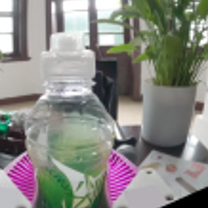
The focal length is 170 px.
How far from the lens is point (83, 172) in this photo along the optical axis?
0.087 metres

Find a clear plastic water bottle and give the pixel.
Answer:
(71,143)

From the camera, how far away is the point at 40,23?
2959 millimetres

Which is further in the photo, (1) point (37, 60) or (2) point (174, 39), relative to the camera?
(1) point (37, 60)

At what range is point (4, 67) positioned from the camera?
9.025ft

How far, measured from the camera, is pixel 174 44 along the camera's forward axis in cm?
33.2

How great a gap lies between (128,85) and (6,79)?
2586 millimetres

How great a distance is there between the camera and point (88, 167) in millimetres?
87

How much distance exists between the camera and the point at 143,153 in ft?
1.272

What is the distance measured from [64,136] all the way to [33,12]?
358.7cm

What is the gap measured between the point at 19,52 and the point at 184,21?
10.935 feet

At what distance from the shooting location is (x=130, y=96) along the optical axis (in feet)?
12.109

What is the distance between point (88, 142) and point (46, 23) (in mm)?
3534

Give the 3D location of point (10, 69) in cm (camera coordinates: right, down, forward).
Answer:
(-181.5, -64.3, 284.5)

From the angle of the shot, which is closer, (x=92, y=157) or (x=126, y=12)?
(x=92, y=157)

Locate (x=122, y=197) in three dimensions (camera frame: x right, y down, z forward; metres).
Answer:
(0.013, 0.051, 0.080)

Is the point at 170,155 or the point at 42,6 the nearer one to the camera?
the point at 170,155

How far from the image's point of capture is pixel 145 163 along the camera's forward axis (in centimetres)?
35.0
